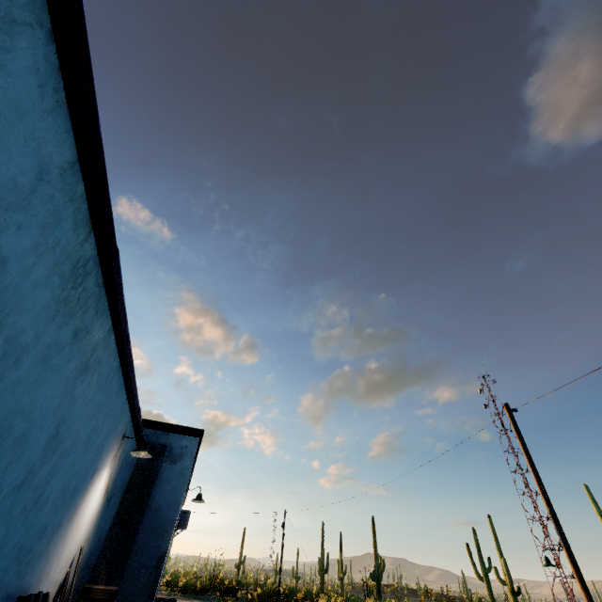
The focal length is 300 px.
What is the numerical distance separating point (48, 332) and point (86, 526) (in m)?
5.30

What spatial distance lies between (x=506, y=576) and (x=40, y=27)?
48.1 meters

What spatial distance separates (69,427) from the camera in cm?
396

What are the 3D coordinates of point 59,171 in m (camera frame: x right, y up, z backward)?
(-2.00, 1.07, -2.49)

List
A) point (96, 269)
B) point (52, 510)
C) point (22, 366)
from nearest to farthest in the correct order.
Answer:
point (22, 366)
point (96, 269)
point (52, 510)

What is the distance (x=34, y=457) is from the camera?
3.32 meters

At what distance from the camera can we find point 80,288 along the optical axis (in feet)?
10.8

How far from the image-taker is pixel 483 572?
3108 centimetres

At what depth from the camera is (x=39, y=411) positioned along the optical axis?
316 centimetres

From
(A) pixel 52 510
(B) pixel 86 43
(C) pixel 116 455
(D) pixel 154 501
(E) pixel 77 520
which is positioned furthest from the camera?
(D) pixel 154 501

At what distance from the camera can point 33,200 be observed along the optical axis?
2297 mm

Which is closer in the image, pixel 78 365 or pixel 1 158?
pixel 1 158

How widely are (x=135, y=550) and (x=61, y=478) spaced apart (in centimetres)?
553

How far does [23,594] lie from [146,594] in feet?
15.6

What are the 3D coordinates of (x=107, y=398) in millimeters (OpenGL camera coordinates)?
(-3269, -1646, -5090)

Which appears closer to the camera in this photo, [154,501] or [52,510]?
[52,510]

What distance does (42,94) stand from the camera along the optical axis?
212 centimetres

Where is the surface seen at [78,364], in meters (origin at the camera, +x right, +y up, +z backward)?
(-2.76, -0.79, -3.74)

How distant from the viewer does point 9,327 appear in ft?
7.94

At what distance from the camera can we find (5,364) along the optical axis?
2480 millimetres

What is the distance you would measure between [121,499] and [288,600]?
4150 centimetres

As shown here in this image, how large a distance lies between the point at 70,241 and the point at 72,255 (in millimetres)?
169
